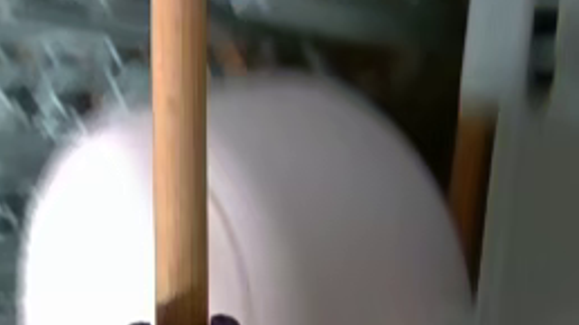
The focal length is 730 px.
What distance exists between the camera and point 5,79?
0.34 metres

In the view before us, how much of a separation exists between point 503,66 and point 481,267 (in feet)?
0.09

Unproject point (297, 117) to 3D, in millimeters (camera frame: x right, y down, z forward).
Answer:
(1, -10, 164)

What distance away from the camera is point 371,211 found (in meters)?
0.15

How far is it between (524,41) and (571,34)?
33 millimetres

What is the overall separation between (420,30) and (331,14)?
0.03 meters

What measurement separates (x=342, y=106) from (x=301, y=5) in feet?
0.10

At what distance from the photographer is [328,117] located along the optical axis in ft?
0.55

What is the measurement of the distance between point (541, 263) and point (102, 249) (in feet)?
0.26

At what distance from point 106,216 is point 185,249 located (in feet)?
0.17

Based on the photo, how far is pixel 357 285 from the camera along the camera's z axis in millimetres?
144

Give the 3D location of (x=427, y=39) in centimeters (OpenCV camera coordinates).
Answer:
(3.3, -3.1, 18.6)

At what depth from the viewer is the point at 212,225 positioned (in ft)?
0.46

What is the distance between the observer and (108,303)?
0.14 m

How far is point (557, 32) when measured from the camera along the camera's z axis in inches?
5.14

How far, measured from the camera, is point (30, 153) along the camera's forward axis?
1.103 ft

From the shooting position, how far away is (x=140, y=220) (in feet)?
0.45

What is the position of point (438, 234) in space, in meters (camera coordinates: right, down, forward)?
(0.030, 0.015, 0.159)
